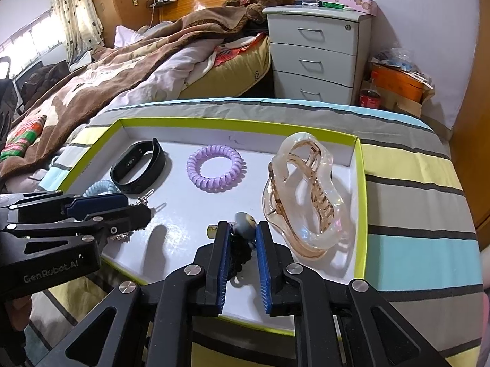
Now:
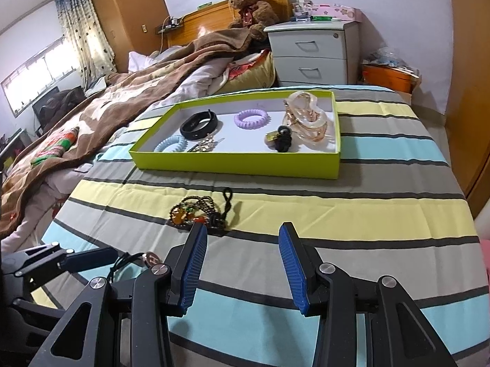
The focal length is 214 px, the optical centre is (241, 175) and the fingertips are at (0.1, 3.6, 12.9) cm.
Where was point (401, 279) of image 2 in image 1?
out of view
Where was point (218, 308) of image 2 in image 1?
out of view
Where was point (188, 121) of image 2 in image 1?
[125, 155]
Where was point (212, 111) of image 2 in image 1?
[159, 143]
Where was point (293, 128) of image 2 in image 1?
[273, 221]
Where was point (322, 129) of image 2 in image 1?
[329, 237]
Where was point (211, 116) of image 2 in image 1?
[154, 153]
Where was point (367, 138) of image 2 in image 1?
[397, 238]
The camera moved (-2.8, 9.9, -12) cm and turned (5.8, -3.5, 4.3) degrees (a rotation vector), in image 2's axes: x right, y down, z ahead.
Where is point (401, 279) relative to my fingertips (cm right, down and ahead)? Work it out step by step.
Match in image 1: out of view, so can't triangulate
Estimated depth ≈ 11.2 cm
Right of the camera ≈ 12.0 cm
Down from the camera ≈ 7.8 cm
From the fingertips = (right, down, depth) - fingertips = (12.0, 7.8, 11.2) - (0.1, 3.6, 12.9) = (11.9, 4.2, -1.7) cm
Between the fingers? no
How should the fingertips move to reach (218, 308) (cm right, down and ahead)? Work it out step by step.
Match in image 1: out of view, so can't triangulate
Estimated depth ≈ 13.7 cm
Right of the camera ≈ -1.7 cm
Down from the camera ≈ 10.0 cm
From the fingertips = (right, down, depth) - fingertips = (-1.7, 10.0, 13.7) - (0.1, 3.6, 12.9) = (-1.8, 6.4, 0.8) cm
Between the fingers? no
